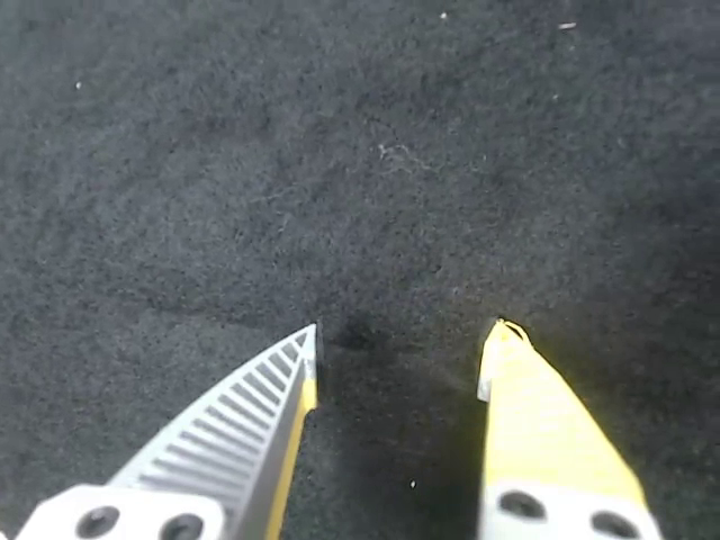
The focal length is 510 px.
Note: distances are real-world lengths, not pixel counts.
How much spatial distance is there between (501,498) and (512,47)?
93mm

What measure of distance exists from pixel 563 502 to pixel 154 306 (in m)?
0.102

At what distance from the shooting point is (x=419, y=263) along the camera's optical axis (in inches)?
4.85

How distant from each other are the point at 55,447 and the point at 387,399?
91mm

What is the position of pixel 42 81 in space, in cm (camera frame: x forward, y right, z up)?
(12.9, -7.6, 4.6)

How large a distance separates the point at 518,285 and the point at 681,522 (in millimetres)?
70

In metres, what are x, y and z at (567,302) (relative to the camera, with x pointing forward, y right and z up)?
(0.120, 0.051, -0.009)

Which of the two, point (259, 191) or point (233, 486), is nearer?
point (233, 486)

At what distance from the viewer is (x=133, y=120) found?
0.417 ft

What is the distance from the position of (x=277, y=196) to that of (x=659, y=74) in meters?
0.090

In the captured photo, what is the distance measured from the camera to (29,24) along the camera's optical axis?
0.417 ft

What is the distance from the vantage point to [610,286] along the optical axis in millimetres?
119

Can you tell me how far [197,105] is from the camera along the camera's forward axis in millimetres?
125

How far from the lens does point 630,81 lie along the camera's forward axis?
114 mm

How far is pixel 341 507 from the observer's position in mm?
132

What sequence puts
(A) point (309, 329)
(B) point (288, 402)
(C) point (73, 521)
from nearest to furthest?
(C) point (73, 521)
(B) point (288, 402)
(A) point (309, 329)

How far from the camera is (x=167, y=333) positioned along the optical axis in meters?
0.133

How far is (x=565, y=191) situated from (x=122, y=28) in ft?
0.369

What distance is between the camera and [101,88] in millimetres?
127

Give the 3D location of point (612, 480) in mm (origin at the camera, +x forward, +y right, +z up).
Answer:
(78, 40, -33)

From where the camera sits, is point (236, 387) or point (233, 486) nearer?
point (233, 486)

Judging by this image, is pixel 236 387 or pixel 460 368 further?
pixel 460 368

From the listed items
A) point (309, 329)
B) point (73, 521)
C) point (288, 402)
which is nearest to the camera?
point (73, 521)
